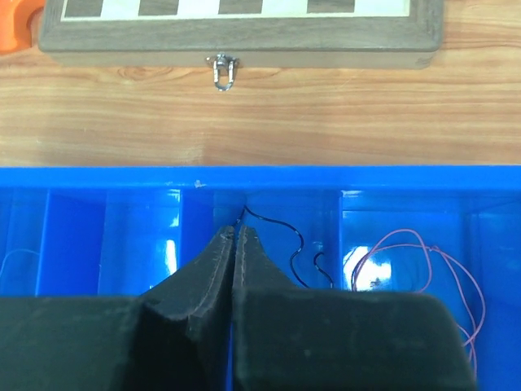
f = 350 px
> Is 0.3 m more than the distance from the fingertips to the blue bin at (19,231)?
yes
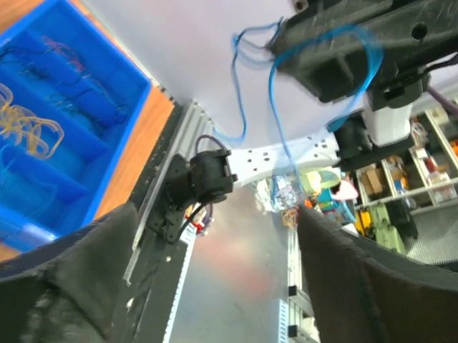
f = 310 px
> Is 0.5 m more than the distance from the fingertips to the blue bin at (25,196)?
yes
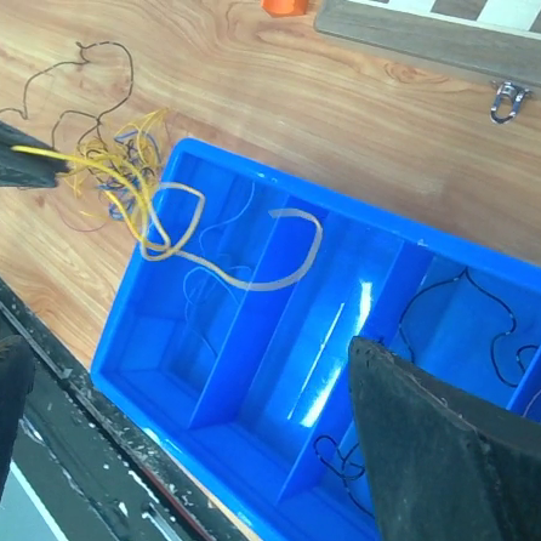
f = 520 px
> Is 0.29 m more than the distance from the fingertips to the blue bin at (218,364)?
yes
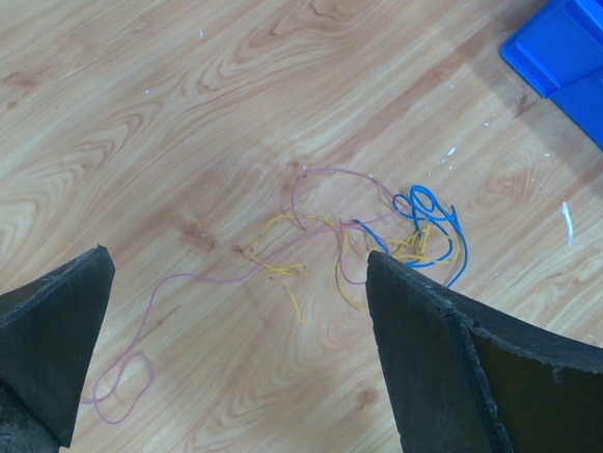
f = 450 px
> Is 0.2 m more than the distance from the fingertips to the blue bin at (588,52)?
no
